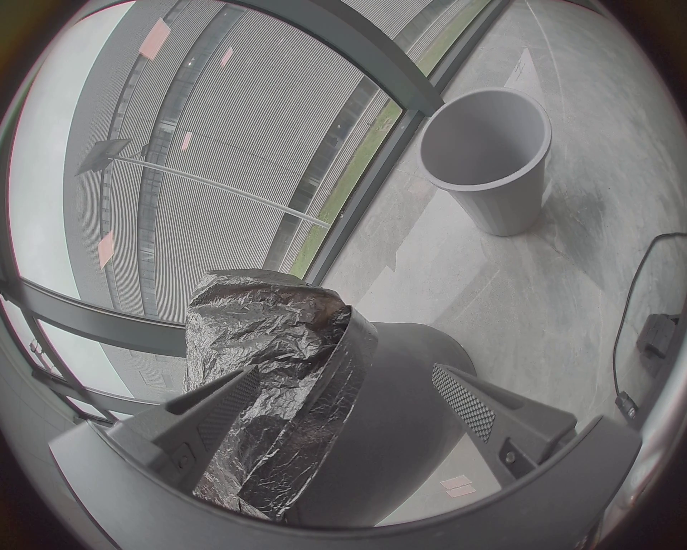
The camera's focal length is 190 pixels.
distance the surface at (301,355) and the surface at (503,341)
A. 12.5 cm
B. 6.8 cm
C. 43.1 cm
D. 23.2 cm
C
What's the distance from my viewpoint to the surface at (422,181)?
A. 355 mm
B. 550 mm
B
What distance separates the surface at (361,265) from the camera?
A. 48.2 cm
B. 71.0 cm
B
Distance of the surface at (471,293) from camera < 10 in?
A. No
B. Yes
A
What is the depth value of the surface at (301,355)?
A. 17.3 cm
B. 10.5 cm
B
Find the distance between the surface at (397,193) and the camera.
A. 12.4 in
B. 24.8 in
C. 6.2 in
B
